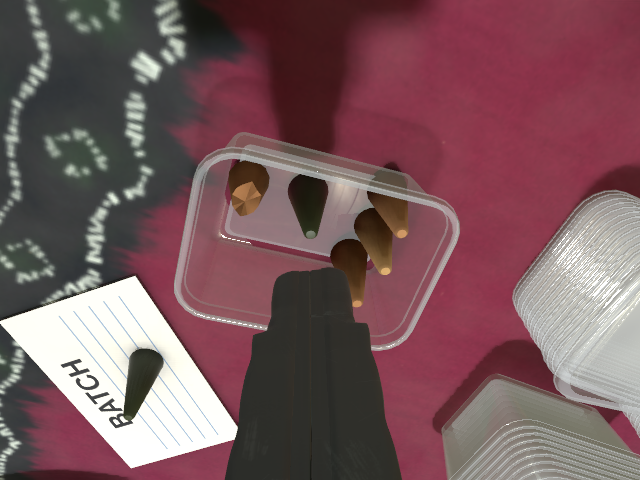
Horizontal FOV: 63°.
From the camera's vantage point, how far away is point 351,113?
21.7 centimetres

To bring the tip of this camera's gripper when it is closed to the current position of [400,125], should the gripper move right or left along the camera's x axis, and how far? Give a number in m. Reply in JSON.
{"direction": "right", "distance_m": 0.036}

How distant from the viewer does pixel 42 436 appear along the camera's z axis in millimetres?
311

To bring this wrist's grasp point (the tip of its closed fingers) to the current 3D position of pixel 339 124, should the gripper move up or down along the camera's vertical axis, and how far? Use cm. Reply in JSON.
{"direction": "up", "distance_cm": 6.5}

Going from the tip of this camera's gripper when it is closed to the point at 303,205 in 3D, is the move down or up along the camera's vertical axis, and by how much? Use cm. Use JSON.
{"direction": "up", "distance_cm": 3.1}

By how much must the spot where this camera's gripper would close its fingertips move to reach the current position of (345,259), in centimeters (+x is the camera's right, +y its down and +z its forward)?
(1.4, -0.8, 6.8)

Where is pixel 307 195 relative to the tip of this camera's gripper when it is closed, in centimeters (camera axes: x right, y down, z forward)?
(-0.3, -3.5, 4.7)

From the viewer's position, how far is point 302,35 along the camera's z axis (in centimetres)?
20.0

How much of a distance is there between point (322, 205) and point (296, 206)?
11 millimetres

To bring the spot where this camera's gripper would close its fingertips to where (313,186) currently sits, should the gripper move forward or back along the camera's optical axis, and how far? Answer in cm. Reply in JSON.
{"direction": "forward", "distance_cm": 5.2}

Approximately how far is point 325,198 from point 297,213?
0.017 m

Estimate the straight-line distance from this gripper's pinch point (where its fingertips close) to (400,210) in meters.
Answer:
0.061

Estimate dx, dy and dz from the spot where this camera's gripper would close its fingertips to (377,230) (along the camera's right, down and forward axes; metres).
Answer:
(0.027, -0.021, 0.058)

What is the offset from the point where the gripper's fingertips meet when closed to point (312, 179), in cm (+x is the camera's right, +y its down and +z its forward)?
(-0.1, -4.3, 5.6)

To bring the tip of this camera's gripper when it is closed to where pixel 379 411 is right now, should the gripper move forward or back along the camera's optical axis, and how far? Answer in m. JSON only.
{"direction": "back", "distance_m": 0.070}

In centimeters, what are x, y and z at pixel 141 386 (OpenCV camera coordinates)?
(-8.8, 7.2, 25.9)

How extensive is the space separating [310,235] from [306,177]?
0.113 feet

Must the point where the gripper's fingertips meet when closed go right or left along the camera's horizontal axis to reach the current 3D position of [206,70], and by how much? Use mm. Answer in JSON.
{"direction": "left", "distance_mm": 42}

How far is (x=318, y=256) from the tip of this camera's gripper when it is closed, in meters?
0.086

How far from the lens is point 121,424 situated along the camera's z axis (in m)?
0.305
